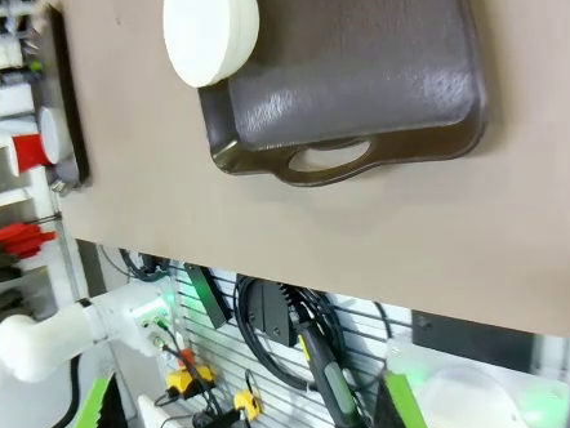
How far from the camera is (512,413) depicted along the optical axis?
0.413 metres

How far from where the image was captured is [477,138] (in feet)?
0.810

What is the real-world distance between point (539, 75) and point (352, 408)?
0.500 m

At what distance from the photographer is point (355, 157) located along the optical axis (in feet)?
1.154

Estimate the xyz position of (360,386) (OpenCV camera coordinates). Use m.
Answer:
(0.109, 0.240, 0.623)

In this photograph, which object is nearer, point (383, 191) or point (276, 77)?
point (383, 191)

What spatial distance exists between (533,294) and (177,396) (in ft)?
2.858

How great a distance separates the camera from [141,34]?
56.9 centimetres

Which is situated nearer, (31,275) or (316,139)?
(316,139)

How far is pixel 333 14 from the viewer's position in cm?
33.2

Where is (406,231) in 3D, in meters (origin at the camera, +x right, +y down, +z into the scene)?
(0.089, 0.012, 0.336)

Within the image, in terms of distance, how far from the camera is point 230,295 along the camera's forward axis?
2.764 ft

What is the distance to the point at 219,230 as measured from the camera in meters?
0.531

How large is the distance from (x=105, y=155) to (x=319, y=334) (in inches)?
18.49

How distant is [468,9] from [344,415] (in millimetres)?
522

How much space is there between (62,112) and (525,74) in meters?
0.817

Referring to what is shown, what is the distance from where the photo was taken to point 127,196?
0.733m

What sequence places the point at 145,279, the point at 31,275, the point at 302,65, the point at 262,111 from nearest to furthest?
the point at 302,65, the point at 262,111, the point at 145,279, the point at 31,275

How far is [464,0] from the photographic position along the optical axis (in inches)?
9.85

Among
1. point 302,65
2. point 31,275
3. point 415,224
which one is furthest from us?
point 31,275

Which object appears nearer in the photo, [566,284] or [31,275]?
[566,284]

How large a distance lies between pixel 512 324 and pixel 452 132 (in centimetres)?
13.1

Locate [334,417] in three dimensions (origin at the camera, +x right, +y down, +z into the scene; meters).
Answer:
(0.072, 0.276, 0.598)
